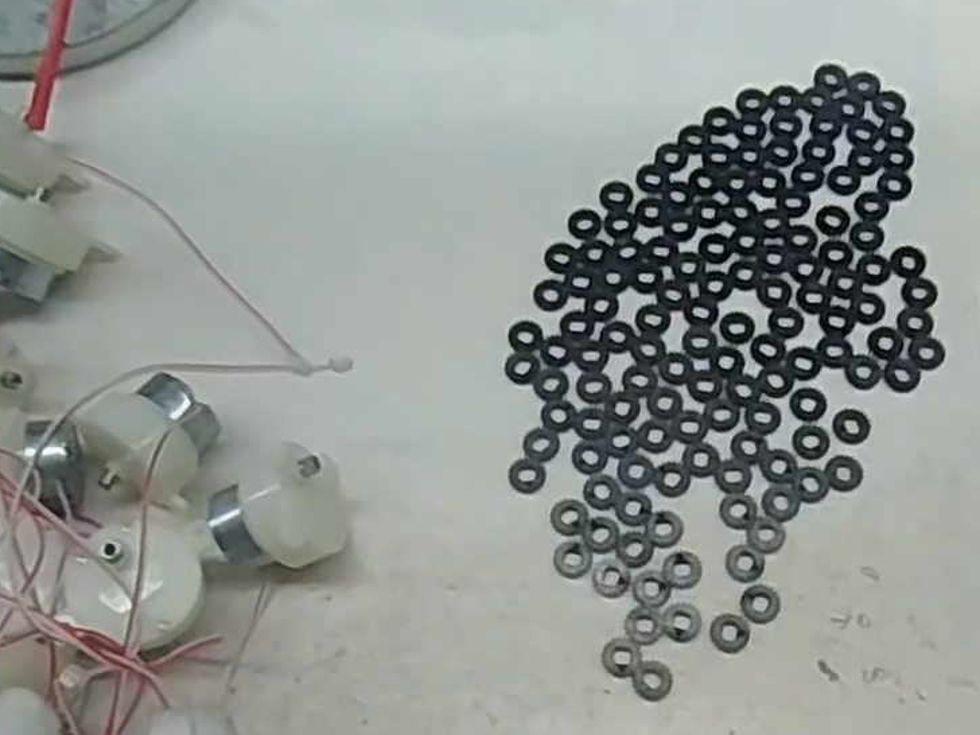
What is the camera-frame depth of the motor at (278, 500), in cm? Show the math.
Opposite edges: (205, 507), (349, 508)
Physical size across the line of sight ≈ 3.9 cm
Size in pixels = √((349 − 205)² + (508 − 507)²) = 144 px
Focal length ≈ 980 px
Depth = focal length × physical size ÷ size in pixels = 980 × 3.9 ÷ 144 = 26.5 cm
